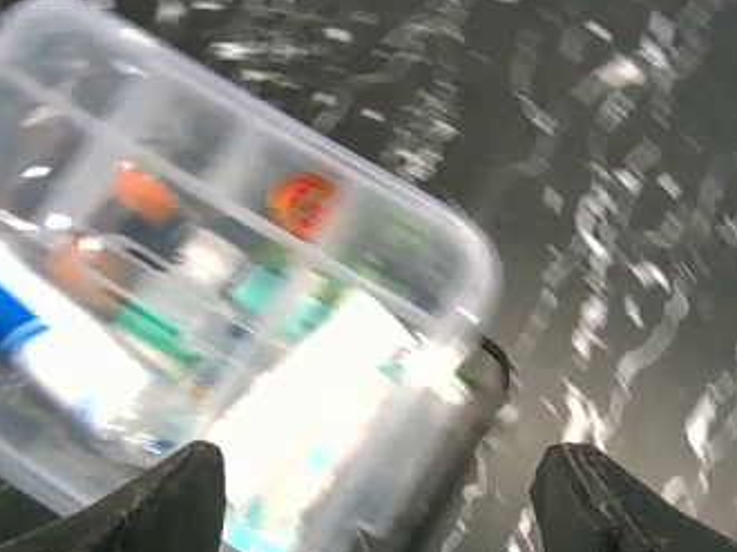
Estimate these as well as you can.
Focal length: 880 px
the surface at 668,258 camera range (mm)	430
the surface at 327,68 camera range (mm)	471
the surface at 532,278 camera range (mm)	434
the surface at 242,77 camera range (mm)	474
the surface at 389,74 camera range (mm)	467
